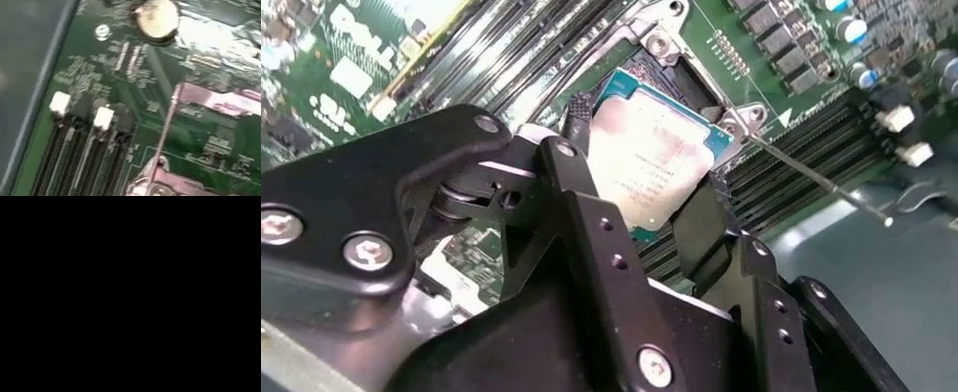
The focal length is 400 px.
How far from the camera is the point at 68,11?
20.2 cm

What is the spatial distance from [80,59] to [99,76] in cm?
1.2

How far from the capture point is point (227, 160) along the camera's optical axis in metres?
0.188

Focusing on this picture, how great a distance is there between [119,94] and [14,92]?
1.93 inches

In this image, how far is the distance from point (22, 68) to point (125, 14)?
0.193ft

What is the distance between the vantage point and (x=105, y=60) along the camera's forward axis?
201mm

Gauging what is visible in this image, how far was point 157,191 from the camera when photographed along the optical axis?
0.183 meters

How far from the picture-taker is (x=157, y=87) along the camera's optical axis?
0.197 metres

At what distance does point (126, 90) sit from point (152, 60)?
2.0cm

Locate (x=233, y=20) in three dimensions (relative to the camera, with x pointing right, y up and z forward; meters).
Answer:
(0.051, 0.037, 0.198)

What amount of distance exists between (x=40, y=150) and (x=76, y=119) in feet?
0.092

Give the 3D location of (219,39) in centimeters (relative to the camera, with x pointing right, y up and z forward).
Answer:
(4.3, 2.8, 19.7)

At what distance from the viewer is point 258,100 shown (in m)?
0.137

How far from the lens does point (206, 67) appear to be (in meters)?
0.196

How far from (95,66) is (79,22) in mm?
23

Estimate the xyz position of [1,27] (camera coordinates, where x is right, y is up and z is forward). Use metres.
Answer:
(-0.044, 0.024, 0.146)

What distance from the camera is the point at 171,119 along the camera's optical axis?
193 mm

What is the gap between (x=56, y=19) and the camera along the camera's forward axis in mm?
192
